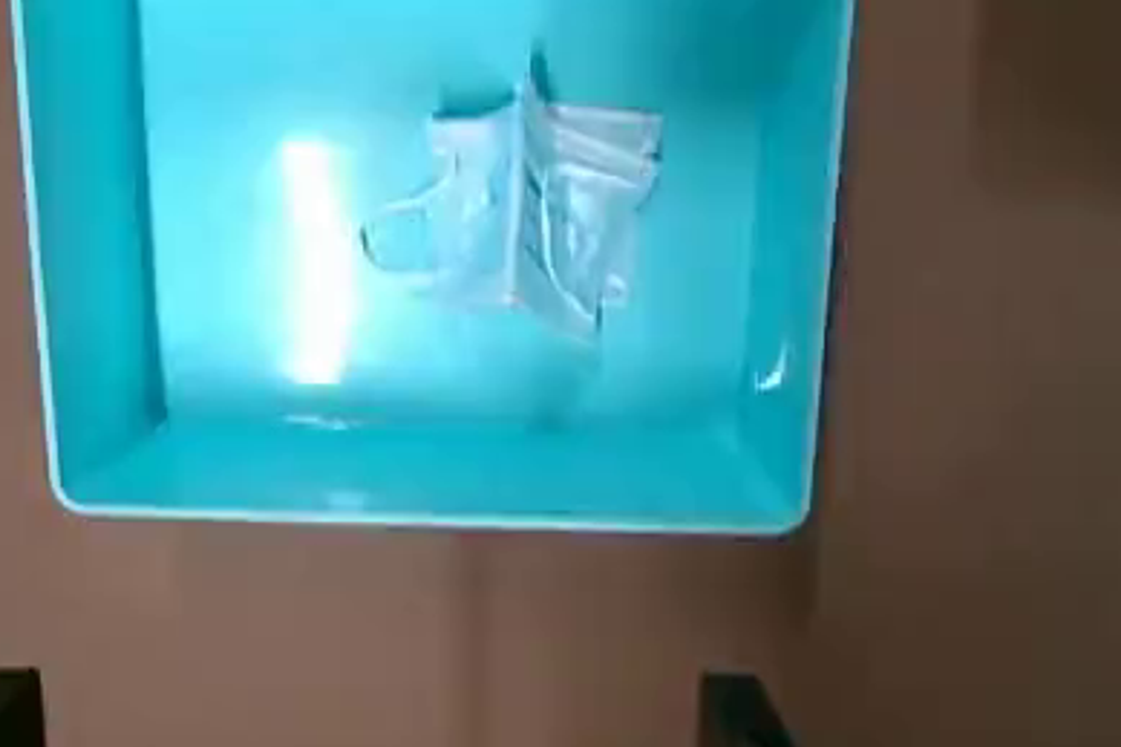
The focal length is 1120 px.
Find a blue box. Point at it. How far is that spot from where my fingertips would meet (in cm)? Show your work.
Where the fingertips would meet: pixel (378, 693), depth ≈ 15.6 cm
Blue box: pixel (231, 85), depth ≈ 53.4 cm
Ahead = object depth - fingertip depth = 53.4 - 15.6 = 37.8 cm
Right of the fingertips ≈ -9.0 cm
Down from the fingertips ≈ -16.8 cm
Distance = √(ahead² + right² + down²) = √(37.8² + (-9.0)² + (-16.8)²) = 42.3 cm
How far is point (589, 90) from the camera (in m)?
0.52
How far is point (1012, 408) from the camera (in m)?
0.54
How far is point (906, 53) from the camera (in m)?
0.51
